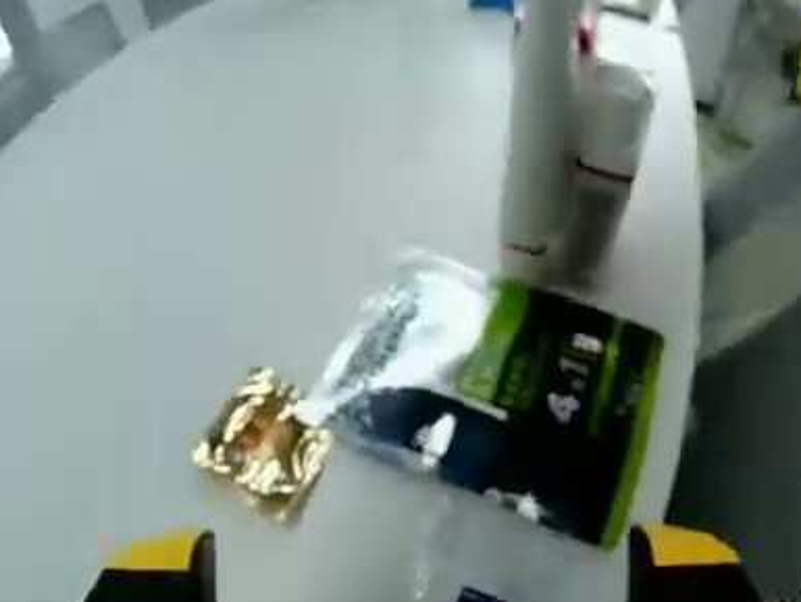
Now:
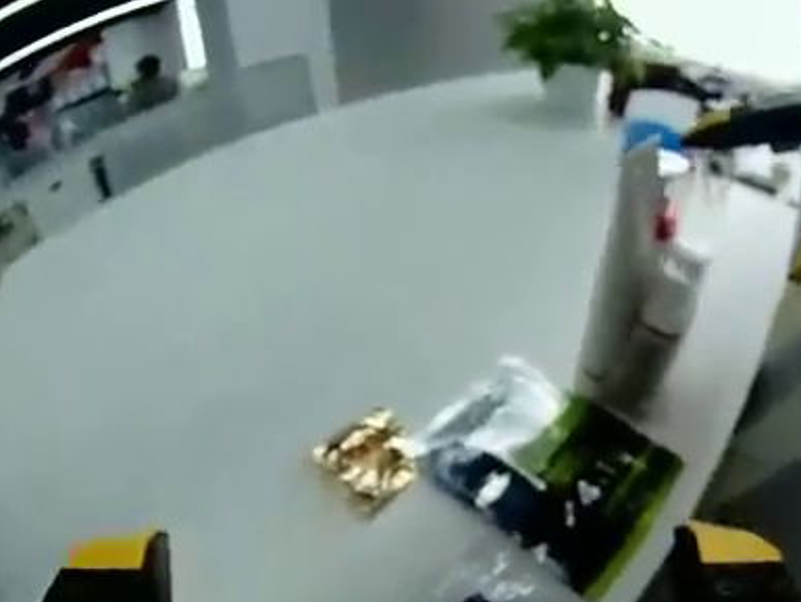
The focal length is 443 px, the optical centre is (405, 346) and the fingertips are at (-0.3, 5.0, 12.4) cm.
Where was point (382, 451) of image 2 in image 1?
[278, 428]
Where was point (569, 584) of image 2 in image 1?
[576, 536]
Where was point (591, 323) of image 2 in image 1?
[511, 183]
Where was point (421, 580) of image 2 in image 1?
[386, 588]
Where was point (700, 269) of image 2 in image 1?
[646, 84]
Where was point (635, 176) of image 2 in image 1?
out of view
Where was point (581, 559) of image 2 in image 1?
[581, 498]
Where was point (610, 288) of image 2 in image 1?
[536, 125]
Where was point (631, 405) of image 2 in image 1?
[578, 279]
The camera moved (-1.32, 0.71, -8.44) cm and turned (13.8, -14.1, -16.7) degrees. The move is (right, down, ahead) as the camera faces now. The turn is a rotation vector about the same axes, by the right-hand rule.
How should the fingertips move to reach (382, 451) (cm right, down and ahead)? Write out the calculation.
In image 1: (278, 428)
Lens distortion: small
With the camera's turn undone = (278, 428) rotated by (-13.8, 14.1, 16.7) degrees = (351, 512)
Disparity in y = 512 - 451 = 61 px
Pixels from centre = 512 - 346 = 166 px
Depth = (focal length · move down - pixels from centre · move ahead) / disparity = (443 · 0.71 - 166 · (-8.44)) / 61 = (314.53 - (-1401.04)) / 61 = 1715.57 / 61 = 28.1 cm
Right of the camera = (x - centre x) · depth / focal length = (382 - 405) · 28.1 / 443 = -1.5 cm
Down from the camera = (y - centre y) · depth / focal length = (451 - 346) · 28.1 / 443 = 6.7 cm
Offset = (right, down, depth) - fingertips = (-1.5, 6.7, 28.1) - (-0.3, 5.0, 12.4) = (-1.2, 1.7, 15.7) cm
Between the fingers? no
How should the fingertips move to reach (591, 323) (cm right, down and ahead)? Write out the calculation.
In image 1: (511, 183)
Lens distortion: too large to triangulate
Depth ≈ 25.4 cm
Right of the camera ≈ 11.4 cm
Down from the camera ≈ -1.4 cm
Offset = (right, down, depth) - fingertips = (11.4, -1.4, 25.4) - (-0.3, 5.0, 12.4) = (11.7, -6.4, 13.0) cm
Between the fingers? no
